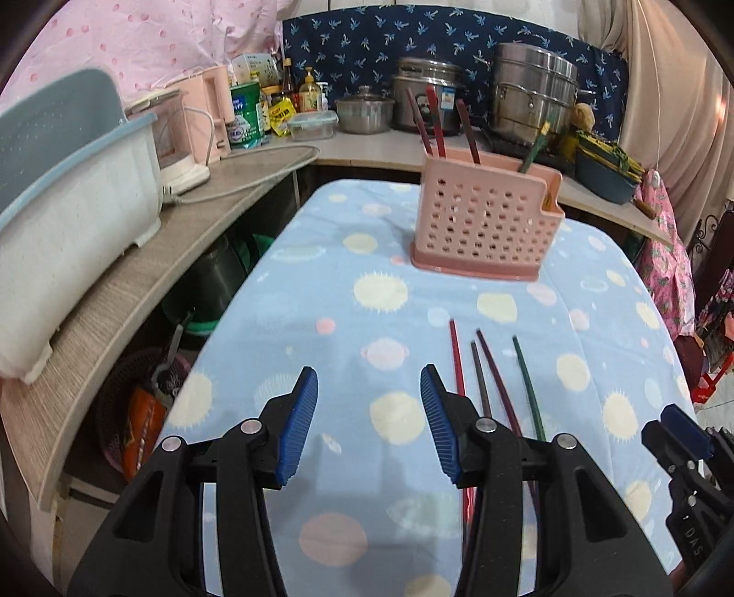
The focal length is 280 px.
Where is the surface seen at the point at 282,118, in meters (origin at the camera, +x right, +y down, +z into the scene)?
(-0.293, -0.613, 0.795)

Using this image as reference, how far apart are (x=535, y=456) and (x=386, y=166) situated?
2.018 ft

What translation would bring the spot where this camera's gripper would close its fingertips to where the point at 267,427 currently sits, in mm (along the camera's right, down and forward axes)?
(-30, 4, -56)

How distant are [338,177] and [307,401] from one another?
62.1 cm

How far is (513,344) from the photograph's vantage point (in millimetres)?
269

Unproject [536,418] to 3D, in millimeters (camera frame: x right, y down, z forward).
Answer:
(155, 111, 210)

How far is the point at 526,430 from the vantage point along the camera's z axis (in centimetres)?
20.4

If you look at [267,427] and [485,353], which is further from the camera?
[485,353]

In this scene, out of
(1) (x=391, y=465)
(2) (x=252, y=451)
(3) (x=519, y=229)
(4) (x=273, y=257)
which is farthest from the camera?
(4) (x=273, y=257)

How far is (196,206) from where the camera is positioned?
1.255 ft

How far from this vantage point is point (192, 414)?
0.682ft

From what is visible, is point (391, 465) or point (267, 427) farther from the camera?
point (391, 465)

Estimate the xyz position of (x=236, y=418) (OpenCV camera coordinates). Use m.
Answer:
(-0.114, 0.105, 0.211)

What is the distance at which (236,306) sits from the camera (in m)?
0.301

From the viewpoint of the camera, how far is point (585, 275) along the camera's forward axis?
0.357 m

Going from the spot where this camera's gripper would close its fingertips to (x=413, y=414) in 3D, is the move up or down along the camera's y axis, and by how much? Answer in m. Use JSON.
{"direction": "down", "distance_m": 0.063}

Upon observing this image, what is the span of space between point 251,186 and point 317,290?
24.3 cm

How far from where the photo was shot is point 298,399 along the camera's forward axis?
92 millimetres

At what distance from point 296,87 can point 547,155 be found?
90.0 centimetres

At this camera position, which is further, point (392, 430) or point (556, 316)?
point (556, 316)

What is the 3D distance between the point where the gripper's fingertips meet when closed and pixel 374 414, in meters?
0.110

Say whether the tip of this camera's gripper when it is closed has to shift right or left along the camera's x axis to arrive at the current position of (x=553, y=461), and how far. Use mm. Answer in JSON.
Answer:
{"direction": "right", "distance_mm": 52}

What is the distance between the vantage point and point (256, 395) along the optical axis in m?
0.228

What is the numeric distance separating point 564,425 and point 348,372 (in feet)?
0.719

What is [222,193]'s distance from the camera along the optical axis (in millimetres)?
400

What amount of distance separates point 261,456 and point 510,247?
337 mm

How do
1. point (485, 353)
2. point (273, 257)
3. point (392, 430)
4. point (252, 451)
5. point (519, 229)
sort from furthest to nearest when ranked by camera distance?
point (273, 257) → point (519, 229) → point (485, 353) → point (392, 430) → point (252, 451)
